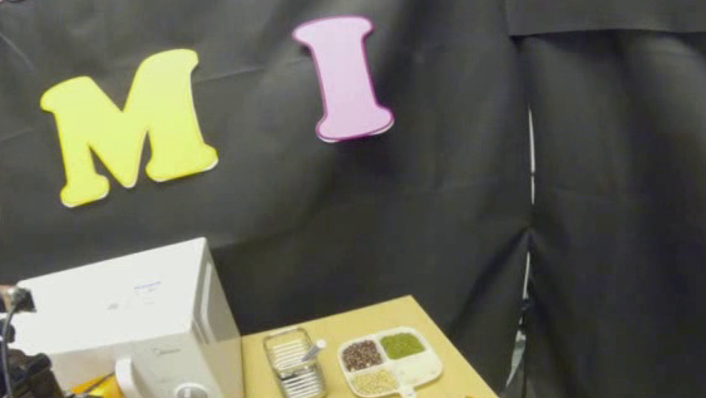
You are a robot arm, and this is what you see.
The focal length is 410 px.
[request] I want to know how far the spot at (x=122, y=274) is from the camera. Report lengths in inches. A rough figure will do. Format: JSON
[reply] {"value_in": 23}
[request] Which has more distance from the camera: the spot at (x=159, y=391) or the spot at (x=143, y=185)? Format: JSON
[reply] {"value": "spot at (x=143, y=185)"}
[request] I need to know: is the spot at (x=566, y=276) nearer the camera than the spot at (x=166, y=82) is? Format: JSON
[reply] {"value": false}
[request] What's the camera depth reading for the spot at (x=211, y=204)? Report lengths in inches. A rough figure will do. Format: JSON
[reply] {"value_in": 32}
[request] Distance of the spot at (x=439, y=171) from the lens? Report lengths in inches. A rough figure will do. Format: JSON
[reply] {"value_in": 35}
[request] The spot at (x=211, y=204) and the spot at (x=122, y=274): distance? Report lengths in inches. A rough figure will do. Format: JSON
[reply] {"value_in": 11}
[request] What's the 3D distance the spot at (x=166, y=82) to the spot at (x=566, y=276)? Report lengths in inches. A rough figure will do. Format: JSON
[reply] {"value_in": 40}
